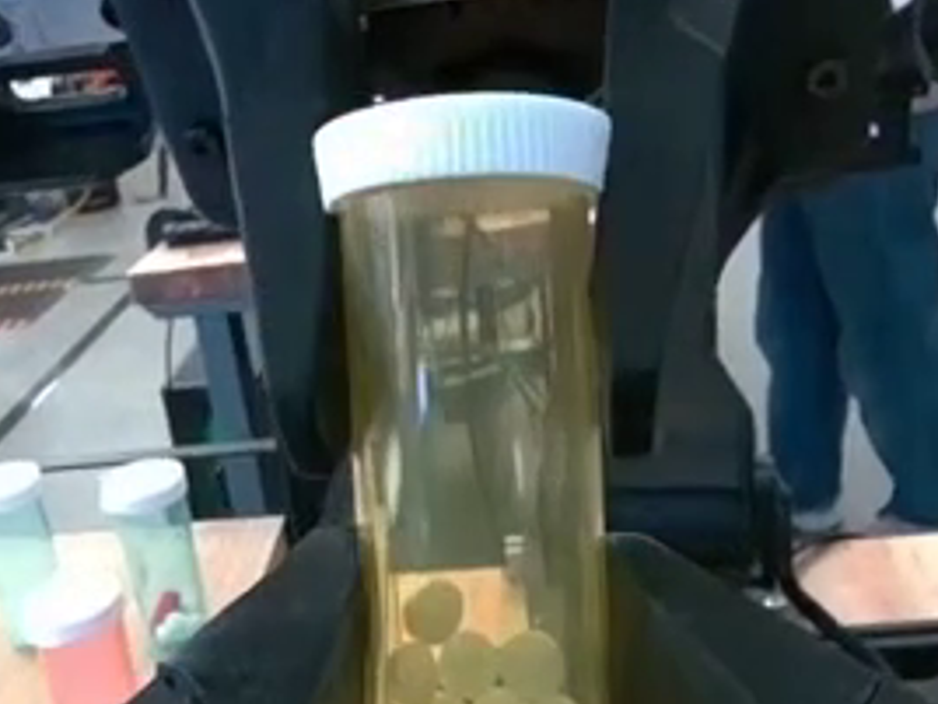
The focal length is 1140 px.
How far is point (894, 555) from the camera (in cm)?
61.3
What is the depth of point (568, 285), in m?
0.103
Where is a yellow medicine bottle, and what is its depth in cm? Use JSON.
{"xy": [474, 485], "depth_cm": 9.8}
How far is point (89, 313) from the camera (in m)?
4.075
